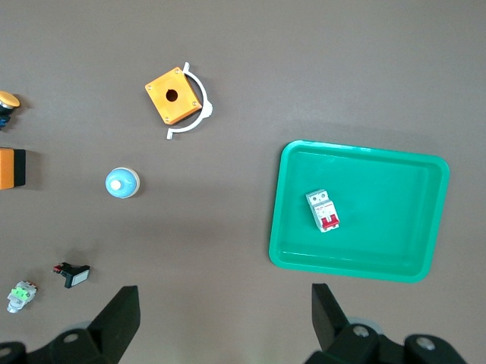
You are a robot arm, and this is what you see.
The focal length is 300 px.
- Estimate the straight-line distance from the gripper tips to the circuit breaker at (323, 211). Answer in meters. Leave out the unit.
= 0.414
